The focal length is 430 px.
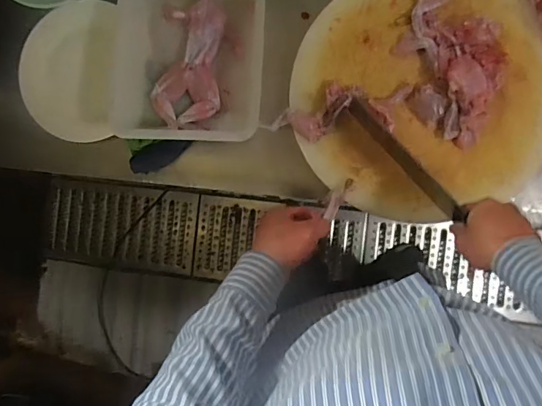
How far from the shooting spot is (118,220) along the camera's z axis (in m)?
1.547

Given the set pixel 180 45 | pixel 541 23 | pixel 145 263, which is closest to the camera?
pixel 541 23

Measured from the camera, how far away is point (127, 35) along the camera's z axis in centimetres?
65.8

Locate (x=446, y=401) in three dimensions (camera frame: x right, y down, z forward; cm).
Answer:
(11.5, 13.1, 29.7)

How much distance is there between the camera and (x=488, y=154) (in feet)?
2.129

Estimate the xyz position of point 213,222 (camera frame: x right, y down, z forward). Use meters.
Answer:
(-0.203, 0.067, 1.500)

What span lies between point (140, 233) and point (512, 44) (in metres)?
1.257

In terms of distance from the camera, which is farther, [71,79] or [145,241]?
[145,241]

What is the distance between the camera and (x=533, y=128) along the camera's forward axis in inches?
25.68

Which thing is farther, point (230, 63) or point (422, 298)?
point (230, 63)

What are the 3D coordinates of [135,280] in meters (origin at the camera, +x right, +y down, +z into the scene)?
(-0.483, 0.274, 1.522)

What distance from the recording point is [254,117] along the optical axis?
2.004 feet

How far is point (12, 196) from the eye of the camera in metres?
1.506

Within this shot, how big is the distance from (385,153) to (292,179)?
15.5 centimetres

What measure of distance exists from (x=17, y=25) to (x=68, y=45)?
1.761 feet

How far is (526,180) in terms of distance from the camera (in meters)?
0.661

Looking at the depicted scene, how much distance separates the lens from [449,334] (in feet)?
1.193

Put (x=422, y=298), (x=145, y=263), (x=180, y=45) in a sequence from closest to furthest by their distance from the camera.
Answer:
(x=422, y=298)
(x=180, y=45)
(x=145, y=263)

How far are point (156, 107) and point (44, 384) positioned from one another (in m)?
1.383

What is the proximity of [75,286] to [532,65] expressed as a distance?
1.511 m

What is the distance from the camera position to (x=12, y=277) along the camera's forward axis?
1.530 meters

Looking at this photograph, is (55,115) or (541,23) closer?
(541,23)

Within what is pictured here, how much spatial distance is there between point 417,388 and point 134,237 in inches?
53.99
